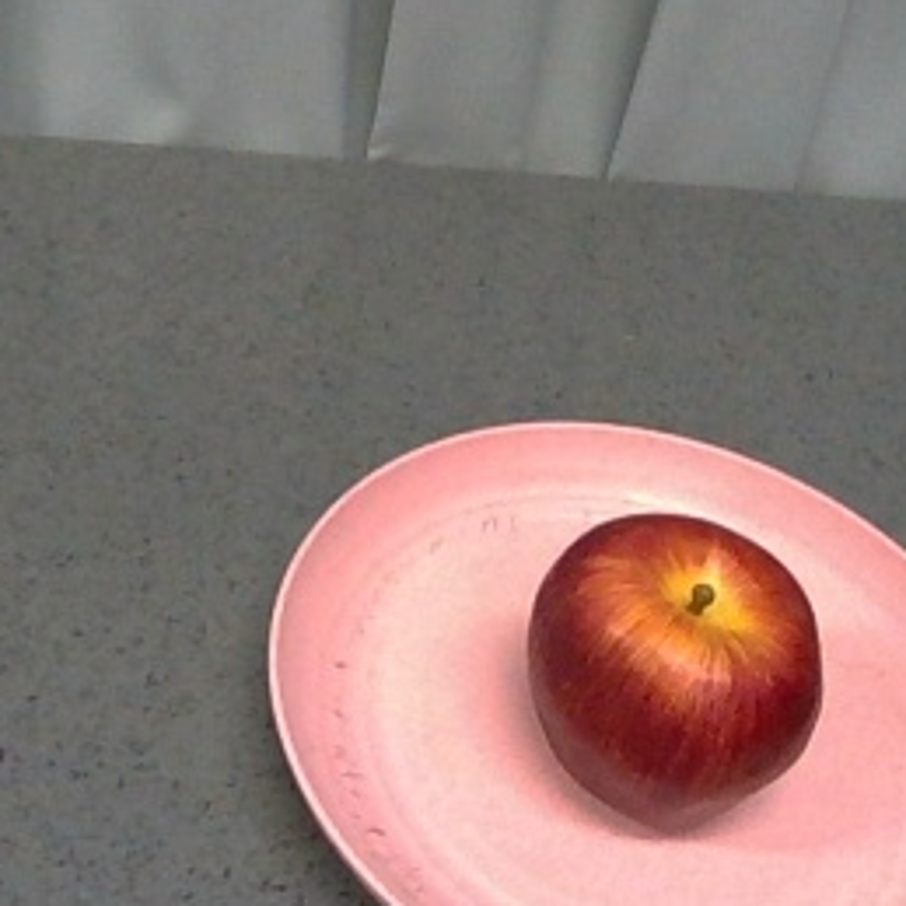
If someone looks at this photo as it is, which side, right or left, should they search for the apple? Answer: Right.
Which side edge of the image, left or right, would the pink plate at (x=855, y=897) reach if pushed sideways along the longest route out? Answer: Left.
